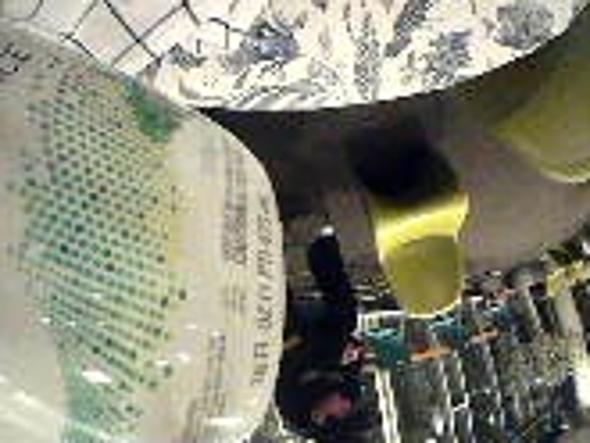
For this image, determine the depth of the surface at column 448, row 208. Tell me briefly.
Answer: Looks like 1.25 m.
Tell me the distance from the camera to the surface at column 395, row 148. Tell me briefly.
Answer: Its depth is about 1.46 m.
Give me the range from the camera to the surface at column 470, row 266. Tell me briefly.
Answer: Roughly 3.19 m from the viewpoint.
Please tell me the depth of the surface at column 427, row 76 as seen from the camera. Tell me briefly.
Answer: About 0.30 m.
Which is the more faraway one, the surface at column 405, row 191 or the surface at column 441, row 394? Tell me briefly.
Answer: I think the surface at column 441, row 394.
